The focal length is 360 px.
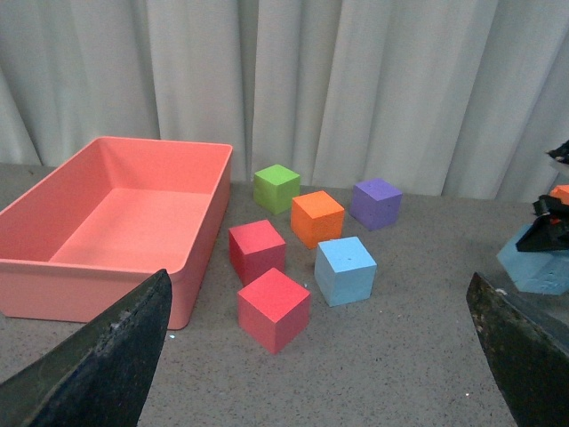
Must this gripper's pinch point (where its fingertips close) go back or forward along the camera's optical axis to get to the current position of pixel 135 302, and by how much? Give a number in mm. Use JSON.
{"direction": "back", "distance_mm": 21}

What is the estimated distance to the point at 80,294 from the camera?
0.384 meters

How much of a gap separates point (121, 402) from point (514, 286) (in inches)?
22.80

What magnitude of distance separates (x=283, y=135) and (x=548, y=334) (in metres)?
0.631

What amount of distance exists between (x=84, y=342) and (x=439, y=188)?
2.459 ft

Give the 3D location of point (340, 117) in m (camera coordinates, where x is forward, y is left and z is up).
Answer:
(0.643, -0.102, 0.183)

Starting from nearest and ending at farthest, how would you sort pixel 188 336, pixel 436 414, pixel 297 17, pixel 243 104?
pixel 436 414 → pixel 188 336 → pixel 297 17 → pixel 243 104

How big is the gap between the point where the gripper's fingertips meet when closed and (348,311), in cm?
37.8

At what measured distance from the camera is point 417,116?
639mm

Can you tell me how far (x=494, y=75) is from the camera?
609 millimetres

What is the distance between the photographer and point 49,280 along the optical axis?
37.3 centimetres

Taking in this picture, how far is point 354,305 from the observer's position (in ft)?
1.533

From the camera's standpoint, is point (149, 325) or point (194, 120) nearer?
point (149, 325)

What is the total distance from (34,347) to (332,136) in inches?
21.60

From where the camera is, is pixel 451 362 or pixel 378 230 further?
pixel 378 230

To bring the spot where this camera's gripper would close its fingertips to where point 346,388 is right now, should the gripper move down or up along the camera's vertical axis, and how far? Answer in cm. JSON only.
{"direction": "down", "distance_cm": 15.9}

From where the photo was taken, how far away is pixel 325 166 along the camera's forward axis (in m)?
0.707

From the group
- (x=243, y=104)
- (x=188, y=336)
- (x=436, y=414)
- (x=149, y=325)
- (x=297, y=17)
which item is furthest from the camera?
(x=243, y=104)

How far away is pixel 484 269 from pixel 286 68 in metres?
0.454

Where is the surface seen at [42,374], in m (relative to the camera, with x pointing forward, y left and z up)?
(0.062, 0.042, -0.027)

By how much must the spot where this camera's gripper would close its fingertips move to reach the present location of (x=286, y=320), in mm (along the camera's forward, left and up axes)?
(282, 7, -92)

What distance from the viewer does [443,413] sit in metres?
0.352

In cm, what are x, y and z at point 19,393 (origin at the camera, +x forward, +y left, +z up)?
(5.8, 4.4, -2.9)

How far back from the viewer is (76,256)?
519mm

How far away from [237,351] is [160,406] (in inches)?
3.72

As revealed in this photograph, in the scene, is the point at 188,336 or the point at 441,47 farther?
the point at 441,47

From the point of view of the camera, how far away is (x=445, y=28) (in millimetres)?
558
